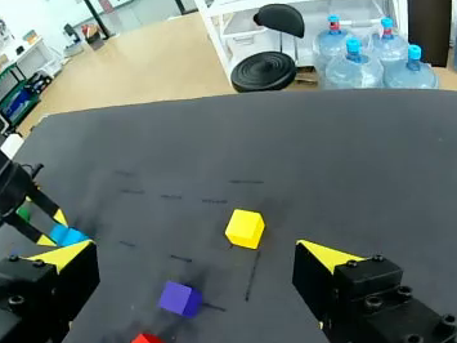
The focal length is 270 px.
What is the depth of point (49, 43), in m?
4.121
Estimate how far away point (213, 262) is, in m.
0.288
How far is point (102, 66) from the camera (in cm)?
348.2
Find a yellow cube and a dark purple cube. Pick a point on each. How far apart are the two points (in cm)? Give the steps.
Yellow cube: at (246, 226), depth ≈ 27.4 cm
Dark purple cube: at (180, 299), depth ≈ 24.0 cm
Gap in the image plane ≈ 9.6 cm
Depth gap = 27.4 − 24.0 = 3.4 cm
Straight-line distance = √(gap in the image plane² + depth gap²) = √(9.6² + 3.4²) = 10.2 cm
